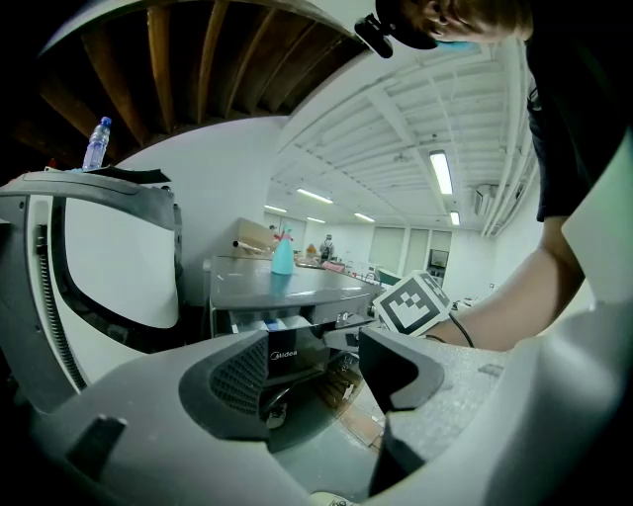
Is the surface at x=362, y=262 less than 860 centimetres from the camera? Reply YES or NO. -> YES
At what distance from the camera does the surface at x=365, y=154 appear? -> 2.248 metres
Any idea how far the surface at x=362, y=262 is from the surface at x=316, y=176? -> 3.504 metres
